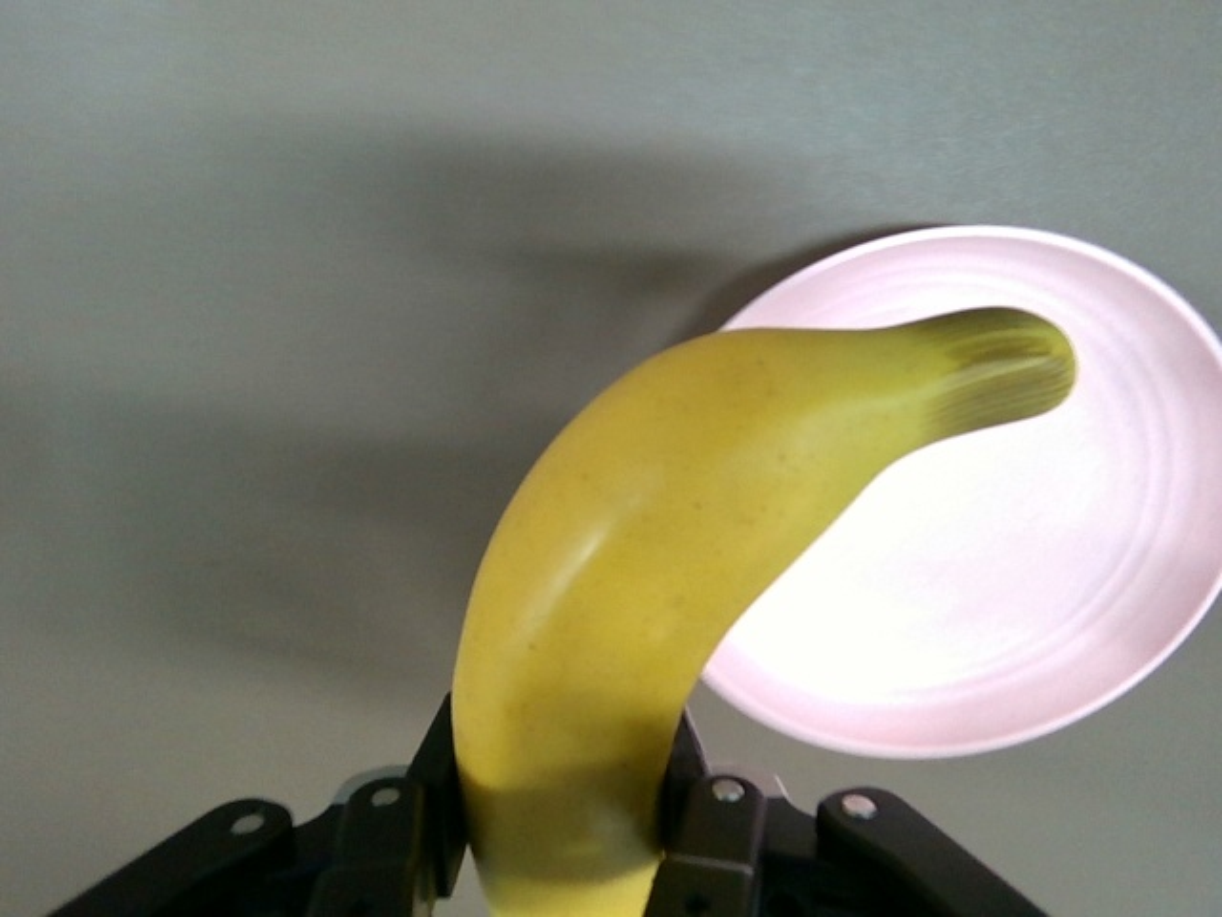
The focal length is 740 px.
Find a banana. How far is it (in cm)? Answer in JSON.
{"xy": [697, 476], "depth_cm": 10.1}
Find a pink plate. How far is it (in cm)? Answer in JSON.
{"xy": [1020, 568], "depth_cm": 26.9}
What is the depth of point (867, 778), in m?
0.32
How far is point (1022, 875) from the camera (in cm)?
33.1
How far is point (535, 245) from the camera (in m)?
0.25
